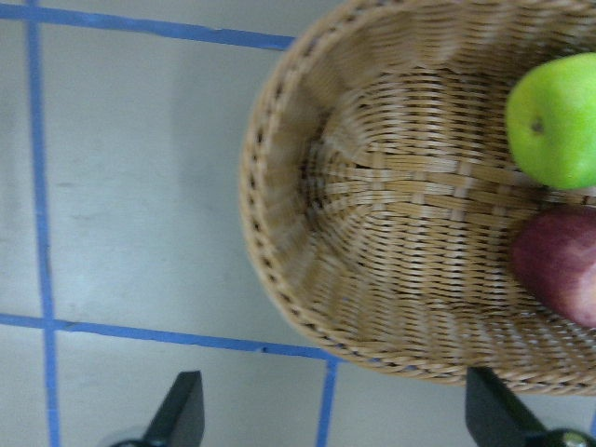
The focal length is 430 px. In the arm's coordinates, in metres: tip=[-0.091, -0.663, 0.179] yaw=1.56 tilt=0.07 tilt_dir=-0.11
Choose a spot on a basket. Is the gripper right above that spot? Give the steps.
Basket: pixel (386, 197)
Going straight down, the gripper lands at: (318, 266)
Error right in the image ≈ 0.052 m
Error up in the image ≈ 0.047 m
Image right, in the arm's axes = (cos(yaw), sin(yaw)) = (cos(1.56), sin(1.56)) = (0.011, 1.000)
Image up, in the arm's axes = (-sin(yaw), cos(yaw)) = (-1.000, 0.011)
Move = error right × image right + error up × image up = 0.052 × (0.011, 1.000) + 0.047 × (-1.000, 0.011) = (-0.046, 0.053) m
Goal = tip + move = (-0.091, -0.663) + (-0.046, 0.053) = (-0.137, -0.610) m
Length of the move = √((-0.046)² + 0.053²) = 0.070 m
Lined up (within 0.02 m)? 0.070 ≥ 0.02, so no
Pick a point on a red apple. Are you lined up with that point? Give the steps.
Red apple: pixel (553, 250)
Going straight down, the gripper lands at: (318, 266)
Error right in the image ≈ 0.151 m
Error up in the image ≈ 0.015 m
Image right, in the arm's axes = (cos(yaw), sin(yaw)) = (cos(1.56), sin(1.56)) = (0.011, 1.000)
Image up, in the arm's axes = (-sin(yaw), cos(yaw)) = (-1.000, 0.011)
Move = error right × image right + error up × image up = 0.151 × (0.011, 1.000) + 0.015 × (-1.000, 0.011) = (-0.013, 0.151) m
Goal = tip + move = (-0.091, -0.663) + (-0.013, 0.151) = (-0.104, -0.512) m
Length of the move = √((-0.013)² + 0.151²) = 0.152 m
Lined up (within 0.02 m)? 0.152 ≥ 0.02, so no
